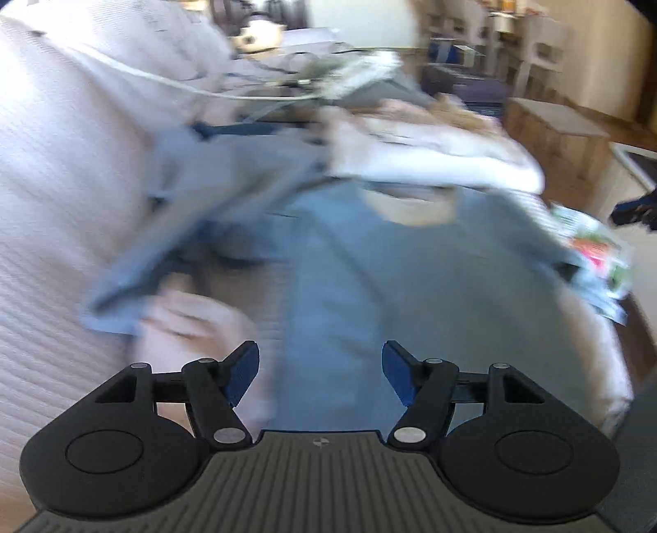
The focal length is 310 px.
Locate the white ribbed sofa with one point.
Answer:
(45, 230)

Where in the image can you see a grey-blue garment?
(213, 197)

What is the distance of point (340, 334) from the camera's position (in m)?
0.279

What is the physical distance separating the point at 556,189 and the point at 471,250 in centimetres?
119.8

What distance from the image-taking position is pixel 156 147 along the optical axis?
383 millimetres

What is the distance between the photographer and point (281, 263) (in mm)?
350

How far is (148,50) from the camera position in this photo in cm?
48.8

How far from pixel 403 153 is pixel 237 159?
194 millimetres

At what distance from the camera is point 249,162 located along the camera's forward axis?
0.326 meters

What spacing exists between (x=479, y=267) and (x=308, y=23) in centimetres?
341.9

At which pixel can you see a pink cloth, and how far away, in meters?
[193, 320], 0.183 meters

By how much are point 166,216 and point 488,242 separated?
354 mm

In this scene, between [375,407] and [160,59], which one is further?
[160,59]

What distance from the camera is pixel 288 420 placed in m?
0.242

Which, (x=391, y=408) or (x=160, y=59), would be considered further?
(x=160, y=59)

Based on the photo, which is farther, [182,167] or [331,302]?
[182,167]

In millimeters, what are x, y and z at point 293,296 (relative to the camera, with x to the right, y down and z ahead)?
(-24, 22, 296)

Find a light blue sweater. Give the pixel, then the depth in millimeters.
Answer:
(394,279), 309 millimeters

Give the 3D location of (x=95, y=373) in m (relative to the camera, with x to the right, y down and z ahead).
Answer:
(-0.182, 0.081, 0.192)

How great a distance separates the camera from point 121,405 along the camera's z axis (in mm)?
63

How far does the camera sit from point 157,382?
85 millimetres
